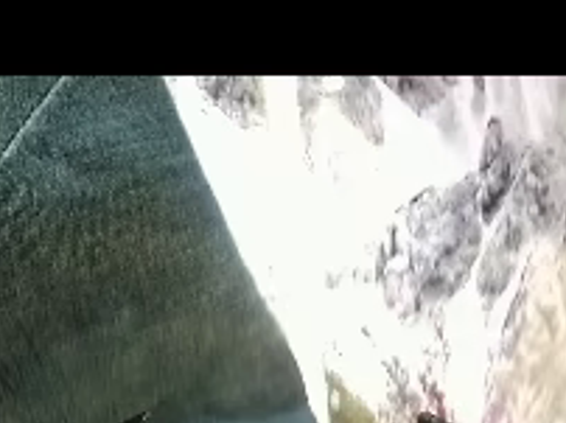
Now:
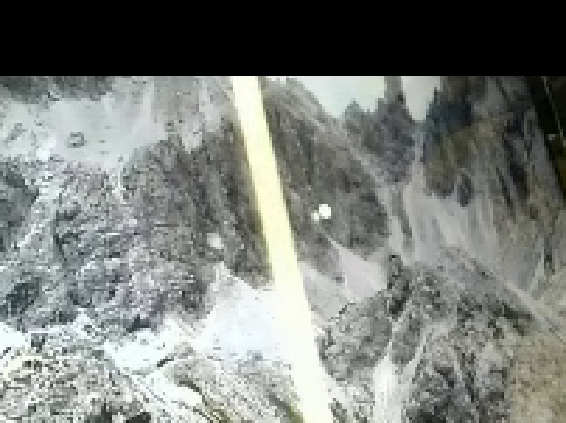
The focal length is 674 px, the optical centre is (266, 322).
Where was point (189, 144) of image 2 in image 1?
out of view
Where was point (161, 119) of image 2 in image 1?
out of view
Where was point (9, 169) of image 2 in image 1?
out of view
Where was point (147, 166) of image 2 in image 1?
out of view
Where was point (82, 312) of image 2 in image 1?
out of view
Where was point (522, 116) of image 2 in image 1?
out of view
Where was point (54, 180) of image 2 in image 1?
out of view
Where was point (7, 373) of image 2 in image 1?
out of view
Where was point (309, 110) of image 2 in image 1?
out of view
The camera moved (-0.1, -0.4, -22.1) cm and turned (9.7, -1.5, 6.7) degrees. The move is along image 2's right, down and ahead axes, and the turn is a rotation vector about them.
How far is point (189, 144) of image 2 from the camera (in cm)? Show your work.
Match in image 1: out of view, so can't triangulate
Depth ≈ 55.1 cm
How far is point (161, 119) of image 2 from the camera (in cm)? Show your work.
Match in image 1: out of view, so can't triangulate
Depth ≈ 54.0 cm
